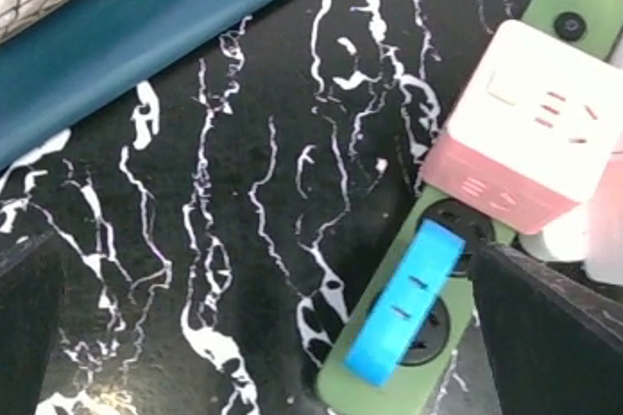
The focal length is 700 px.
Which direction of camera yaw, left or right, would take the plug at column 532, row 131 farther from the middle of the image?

Left

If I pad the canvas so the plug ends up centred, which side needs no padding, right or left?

Left

